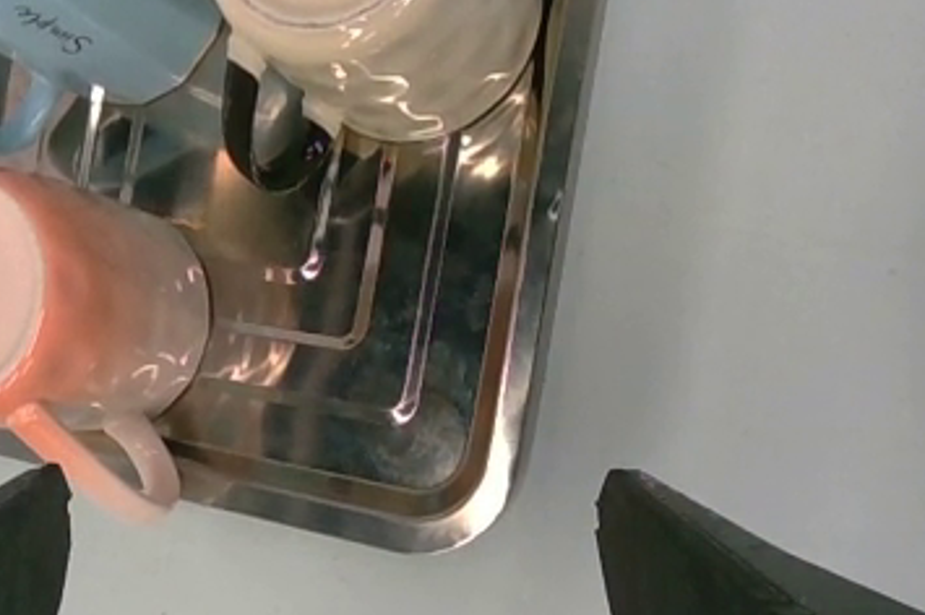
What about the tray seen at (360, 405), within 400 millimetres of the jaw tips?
Yes.
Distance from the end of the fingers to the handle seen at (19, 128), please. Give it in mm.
~300 millimetres.
